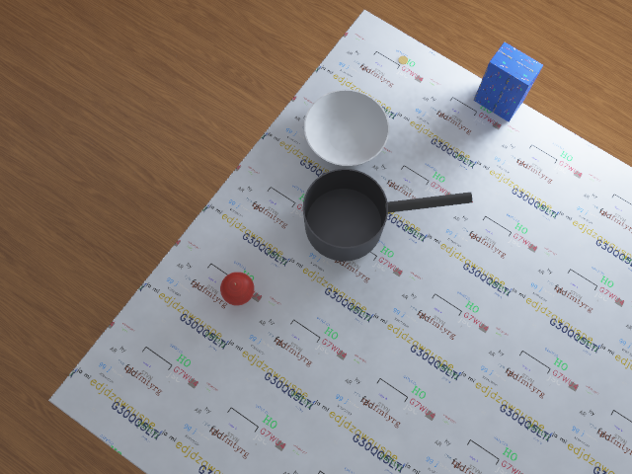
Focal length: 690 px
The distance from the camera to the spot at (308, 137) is 1.49 metres.
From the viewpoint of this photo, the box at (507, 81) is 1.43 metres away.
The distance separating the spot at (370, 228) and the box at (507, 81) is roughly 0.42 metres.
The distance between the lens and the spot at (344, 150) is 1.52 metres.
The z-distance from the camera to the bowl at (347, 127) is 1.54 metres.
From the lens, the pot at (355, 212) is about 1.47 metres away.
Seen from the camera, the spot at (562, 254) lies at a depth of 1.44 metres.
